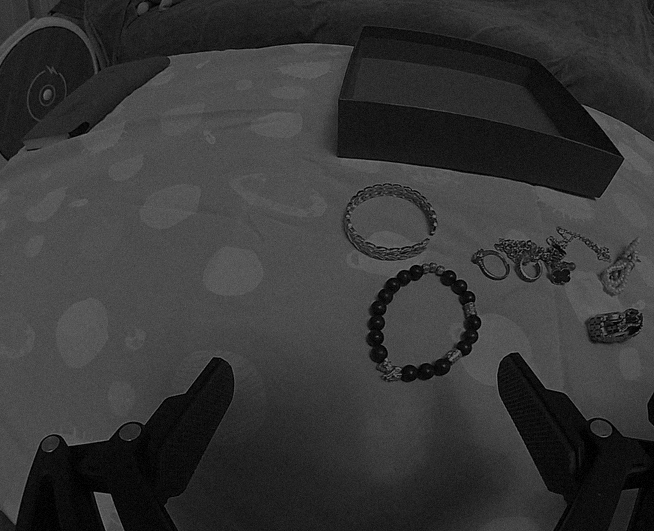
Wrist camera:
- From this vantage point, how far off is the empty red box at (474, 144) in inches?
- In camera coordinates, the empty red box at (474, 144) has a depth of 8.4 inches.
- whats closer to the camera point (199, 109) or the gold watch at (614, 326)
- In the depth comparison of point (199, 109) and the gold watch at (614, 326), the closer one is the gold watch at (614, 326).
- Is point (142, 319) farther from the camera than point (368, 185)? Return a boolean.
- False
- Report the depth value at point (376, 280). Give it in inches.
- Looking through the camera, point (376, 280) is about 7.1 inches away.
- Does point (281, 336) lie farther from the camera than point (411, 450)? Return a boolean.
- True
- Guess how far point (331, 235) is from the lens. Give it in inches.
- From where the picture was taken, point (331, 235) is about 7.8 inches away.
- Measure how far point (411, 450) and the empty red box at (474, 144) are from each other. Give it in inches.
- The empty red box at (474, 144) lies at a distance from point (411, 450) of about 8.0 inches.
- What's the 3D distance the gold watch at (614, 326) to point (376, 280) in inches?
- The segment joining the gold watch at (614, 326) and point (376, 280) has a length of 6.1 inches.
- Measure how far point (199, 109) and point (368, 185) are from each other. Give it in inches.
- A string stretched from point (199, 109) to point (368, 185) would measure 7.9 inches.
